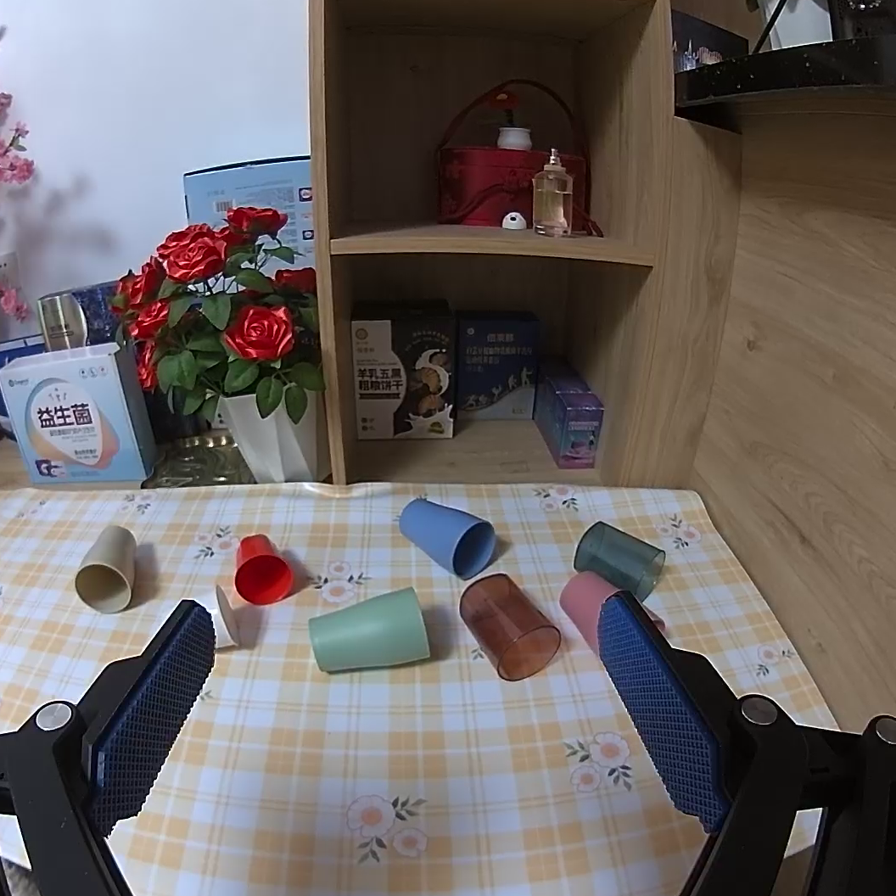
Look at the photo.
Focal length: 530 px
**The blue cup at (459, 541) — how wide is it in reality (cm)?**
Around 6.4 centimetres, I'd say.

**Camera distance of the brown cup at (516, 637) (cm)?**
It's roughly 44.1 centimetres from the lens.

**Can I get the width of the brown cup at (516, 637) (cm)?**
Just about 6.3 centimetres.

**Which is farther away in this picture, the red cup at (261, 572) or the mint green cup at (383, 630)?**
That would be the red cup.

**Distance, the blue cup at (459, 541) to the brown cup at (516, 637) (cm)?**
Just about 19.5 centimetres.

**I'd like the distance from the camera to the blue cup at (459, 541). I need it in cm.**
Roughly 62.3 centimetres.

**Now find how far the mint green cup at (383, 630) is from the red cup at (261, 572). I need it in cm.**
Around 18.5 centimetres, point to point.

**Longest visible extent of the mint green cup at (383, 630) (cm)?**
Probably 10.4 centimetres.

